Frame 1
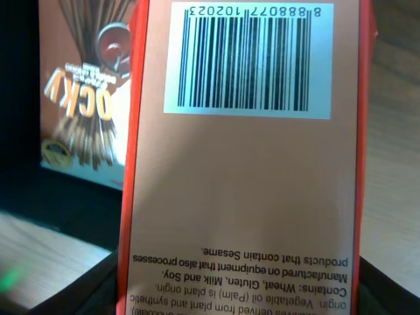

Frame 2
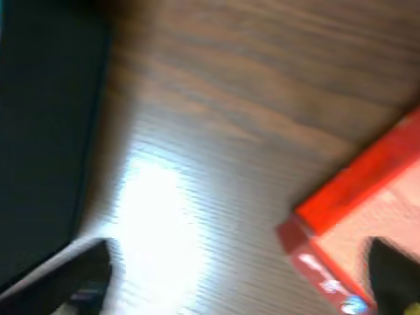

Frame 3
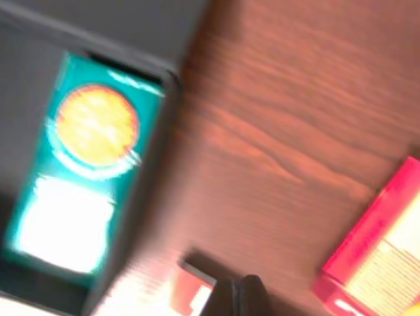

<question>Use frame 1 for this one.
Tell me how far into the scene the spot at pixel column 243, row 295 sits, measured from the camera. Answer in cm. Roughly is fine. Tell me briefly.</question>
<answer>Somewhere near 7 cm.</answer>
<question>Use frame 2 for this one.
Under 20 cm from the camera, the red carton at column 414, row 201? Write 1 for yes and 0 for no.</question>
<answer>1</answer>
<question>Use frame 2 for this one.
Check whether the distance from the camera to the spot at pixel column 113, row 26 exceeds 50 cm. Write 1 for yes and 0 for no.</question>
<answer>0</answer>
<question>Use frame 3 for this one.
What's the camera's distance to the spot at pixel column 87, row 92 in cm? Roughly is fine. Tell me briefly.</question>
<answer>Close to 28 cm.</answer>
